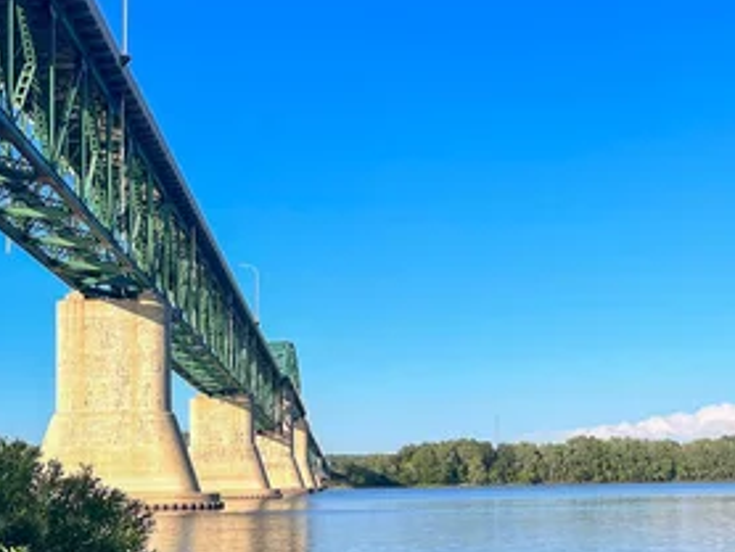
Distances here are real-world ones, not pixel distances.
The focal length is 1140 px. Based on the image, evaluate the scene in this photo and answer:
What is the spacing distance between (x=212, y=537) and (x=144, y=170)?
94.8ft

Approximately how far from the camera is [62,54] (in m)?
58.9

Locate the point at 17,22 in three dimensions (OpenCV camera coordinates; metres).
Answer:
(-15.24, -10.98, 53.47)

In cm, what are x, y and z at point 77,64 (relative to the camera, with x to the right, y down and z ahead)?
(-1415, -1028, 5961)

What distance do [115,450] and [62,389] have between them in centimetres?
553

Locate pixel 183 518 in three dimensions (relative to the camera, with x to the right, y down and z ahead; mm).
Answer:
(-12601, 16820, 79042)

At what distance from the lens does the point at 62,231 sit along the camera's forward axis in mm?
64252

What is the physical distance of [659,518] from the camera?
68.2 m

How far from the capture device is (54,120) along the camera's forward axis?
56.1 m

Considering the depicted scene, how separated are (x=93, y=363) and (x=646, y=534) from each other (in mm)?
40227

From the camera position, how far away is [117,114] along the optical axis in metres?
66.5

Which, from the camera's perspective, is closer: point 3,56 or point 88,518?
point 88,518

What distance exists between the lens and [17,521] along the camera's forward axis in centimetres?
1531

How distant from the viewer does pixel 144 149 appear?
73.7 metres

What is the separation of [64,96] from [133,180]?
10.7m

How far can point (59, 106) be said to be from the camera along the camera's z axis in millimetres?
66060

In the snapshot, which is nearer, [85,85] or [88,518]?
[88,518]

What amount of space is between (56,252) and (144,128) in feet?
29.2

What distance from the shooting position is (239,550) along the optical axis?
159 feet

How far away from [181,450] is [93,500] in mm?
62872
